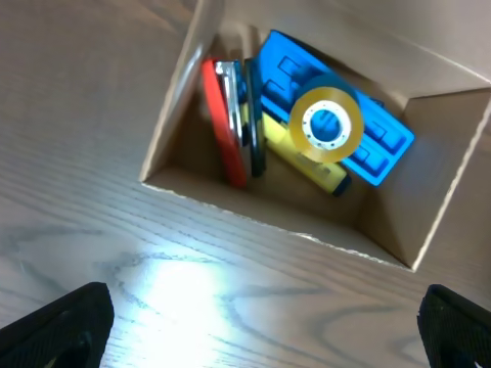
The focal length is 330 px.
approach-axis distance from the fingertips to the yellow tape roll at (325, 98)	16.9 cm
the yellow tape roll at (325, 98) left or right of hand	right
